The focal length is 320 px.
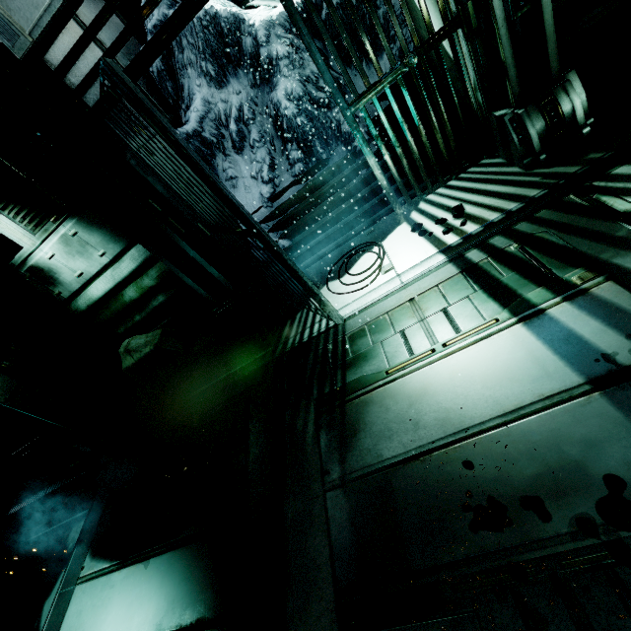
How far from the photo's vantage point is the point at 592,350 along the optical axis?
6.97 feet

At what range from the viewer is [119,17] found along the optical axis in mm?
5473

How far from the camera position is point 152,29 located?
478 centimetres

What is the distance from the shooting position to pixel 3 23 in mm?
2744

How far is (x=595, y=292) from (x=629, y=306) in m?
0.22

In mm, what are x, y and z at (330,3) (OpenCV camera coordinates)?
(142, -2903, 2936)

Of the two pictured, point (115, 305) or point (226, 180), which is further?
point (226, 180)

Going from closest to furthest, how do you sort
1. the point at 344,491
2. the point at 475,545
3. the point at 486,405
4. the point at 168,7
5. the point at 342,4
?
the point at 475,545 → the point at 486,405 → the point at 344,491 → the point at 342,4 → the point at 168,7

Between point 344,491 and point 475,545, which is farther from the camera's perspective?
point 344,491

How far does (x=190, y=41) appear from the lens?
4.52 m

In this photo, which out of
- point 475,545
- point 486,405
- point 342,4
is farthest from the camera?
point 342,4

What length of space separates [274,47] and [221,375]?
453cm

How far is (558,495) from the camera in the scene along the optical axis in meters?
1.80

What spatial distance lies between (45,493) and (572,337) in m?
8.61

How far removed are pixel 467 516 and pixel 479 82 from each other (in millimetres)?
4161

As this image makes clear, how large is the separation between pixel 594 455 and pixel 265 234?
2.83 m

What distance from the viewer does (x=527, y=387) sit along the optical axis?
2215 millimetres

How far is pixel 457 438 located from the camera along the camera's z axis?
229 centimetres

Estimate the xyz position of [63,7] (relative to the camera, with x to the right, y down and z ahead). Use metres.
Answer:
(-2.21, -2.71, 2.77)

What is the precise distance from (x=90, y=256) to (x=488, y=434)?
4966mm

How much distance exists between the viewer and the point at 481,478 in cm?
206

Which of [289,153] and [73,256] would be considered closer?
[73,256]

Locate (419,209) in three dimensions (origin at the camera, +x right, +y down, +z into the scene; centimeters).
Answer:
(140, -142, 423)
